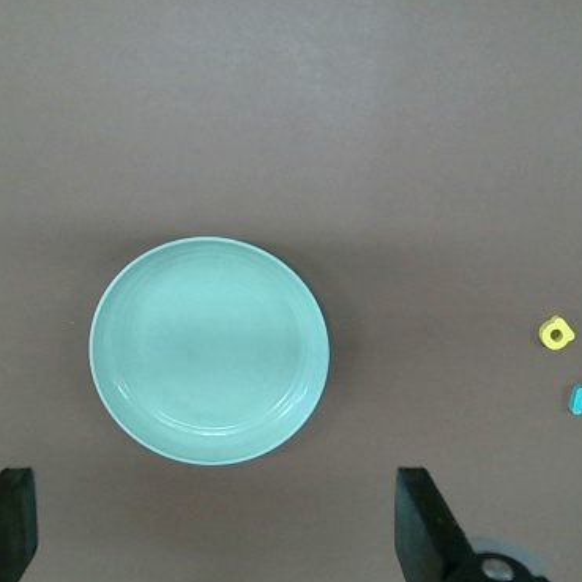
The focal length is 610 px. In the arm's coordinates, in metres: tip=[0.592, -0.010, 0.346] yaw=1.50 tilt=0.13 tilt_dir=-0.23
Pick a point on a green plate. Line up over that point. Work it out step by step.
Green plate: pixel (210, 350)
Where the gripper would land: (251, 234)
Offset right in the picture ≈ -0.037 m
Offset up in the picture ≈ -0.100 m
Picture right, in the arm's axes = (cos(yaw), sin(yaw)) = (cos(1.50), sin(1.50)) = (0.071, 0.997)
Picture up, in the arm's axes = (-sin(yaw), cos(yaw)) = (-0.997, 0.071)
Move = offset right * picture right + offset up * picture up = -0.037 * (0.071, 0.997) + (-0.100) * (-0.997, 0.071) = (0.097, -0.044) m
New position = tip + move = (0.592, -0.010) + (0.097, -0.044) = (0.689, -0.054) m
Distance to move = sqrt(0.097^2 + (-0.044)^2) = 0.107 m
Lined up to begin with (within 0.02 m)? 0.107 >= 0.02, so no
